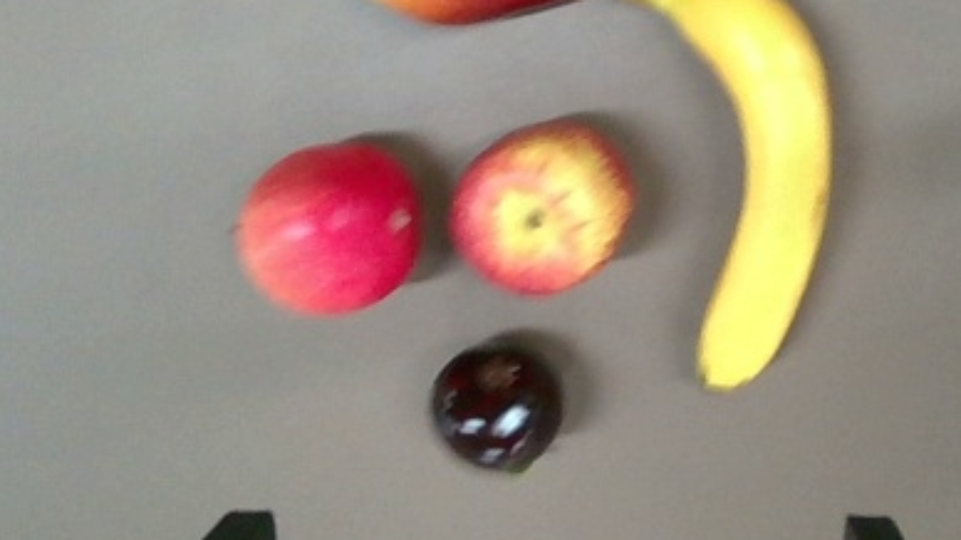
Listing them left to right as the camera sees them, which should I name first, the small dark round fruit near (x=494, y=405) or the plain red round fruit near (x=330, y=231)?
the plain red round fruit
Moving your eyes upward from the bottom of the picture, which do you hit first: the plain red round fruit near (x=330, y=231) or the small dark round fruit near (x=494, y=405)?
the small dark round fruit
If someone looked at this image through the back of the sheet, on which side of the small dark round fruit near (x=494, y=405) would they see the plain red round fruit near (x=330, y=231), left or right?
right
If you slide a card upward over the picture from the bottom, which of the plain red round fruit near (x=330, y=231) or the small dark round fruit near (x=494, y=405) disappears sooner?
the small dark round fruit
